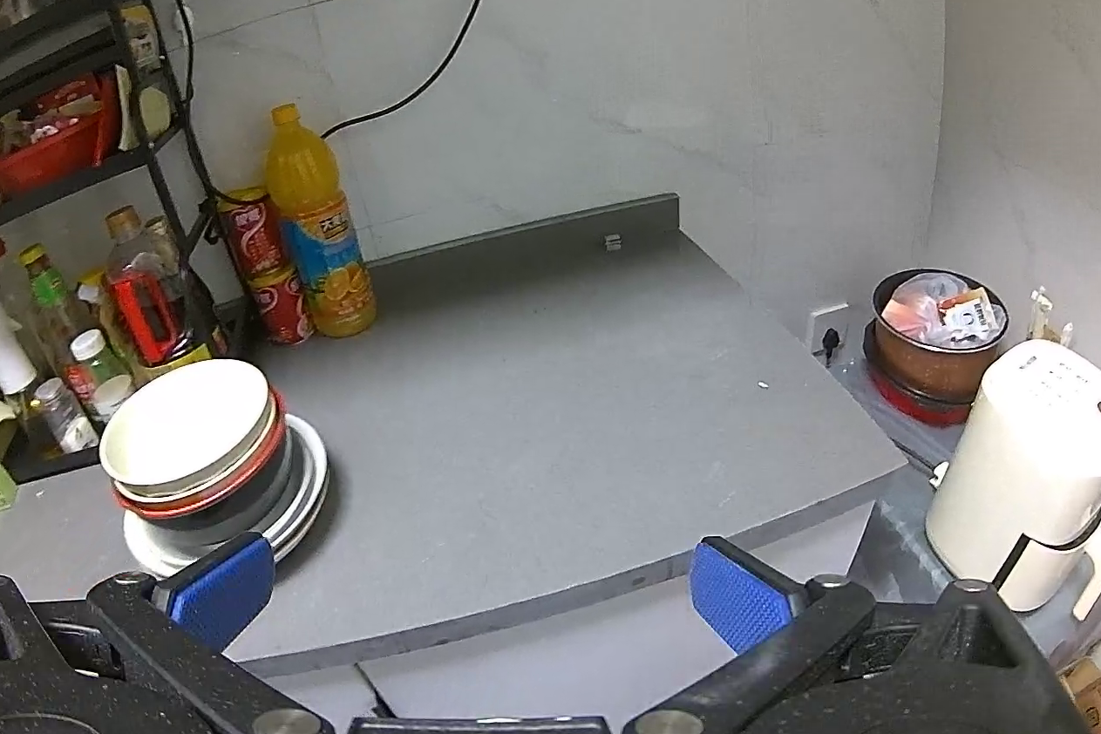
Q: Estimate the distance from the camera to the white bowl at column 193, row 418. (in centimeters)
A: 47.5 cm
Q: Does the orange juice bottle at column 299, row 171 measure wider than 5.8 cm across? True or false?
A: true
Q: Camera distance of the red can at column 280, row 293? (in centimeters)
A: 72.7 cm
